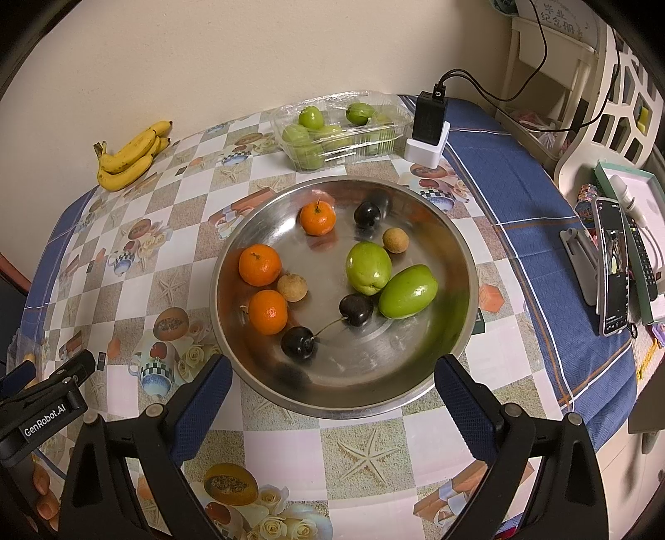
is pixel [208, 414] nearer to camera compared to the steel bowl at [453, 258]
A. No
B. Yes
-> B
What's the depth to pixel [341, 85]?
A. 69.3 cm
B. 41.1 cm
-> B
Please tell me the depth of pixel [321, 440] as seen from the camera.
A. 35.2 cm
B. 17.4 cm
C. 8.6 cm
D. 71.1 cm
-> B
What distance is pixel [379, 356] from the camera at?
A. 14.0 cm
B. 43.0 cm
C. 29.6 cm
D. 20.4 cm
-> D
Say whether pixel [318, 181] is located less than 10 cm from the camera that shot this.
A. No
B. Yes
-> A
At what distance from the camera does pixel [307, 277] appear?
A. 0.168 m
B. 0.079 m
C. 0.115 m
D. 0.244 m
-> D
